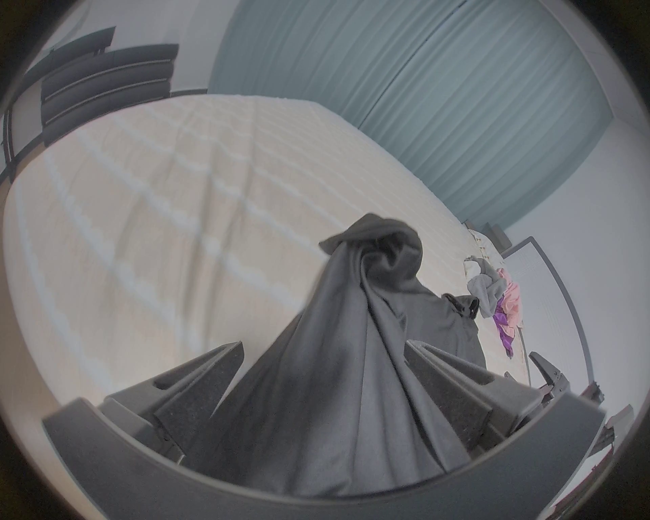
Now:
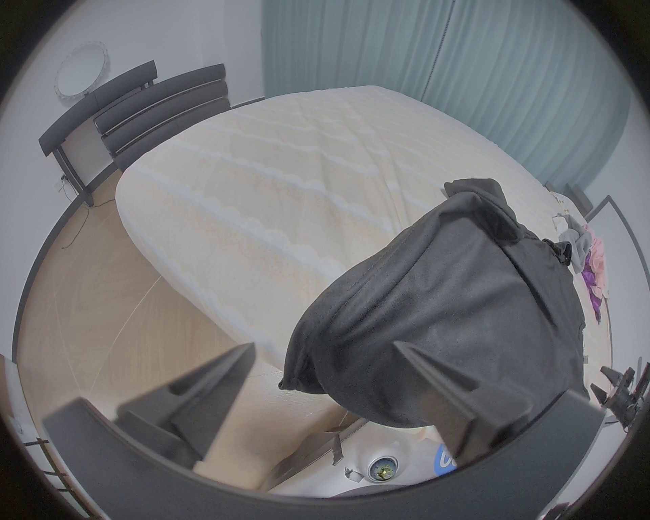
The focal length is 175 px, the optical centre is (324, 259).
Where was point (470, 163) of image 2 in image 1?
[372, 202]
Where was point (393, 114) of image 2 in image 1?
[303, 135]
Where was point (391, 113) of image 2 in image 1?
[302, 133]
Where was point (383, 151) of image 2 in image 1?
[238, 186]
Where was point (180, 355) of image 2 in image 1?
out of view
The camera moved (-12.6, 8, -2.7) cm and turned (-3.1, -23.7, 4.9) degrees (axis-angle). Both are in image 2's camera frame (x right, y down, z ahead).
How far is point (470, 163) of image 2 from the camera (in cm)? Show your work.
In image 1: (372, 202)
Lens distortion: too large to triangulate
Estimated depth ≈ 32.5 cm
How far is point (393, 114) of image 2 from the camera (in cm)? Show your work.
In image 1: (303, 135)
Lens distortion: too large to triangulate
Estimated depth ≈ 41.7 cm
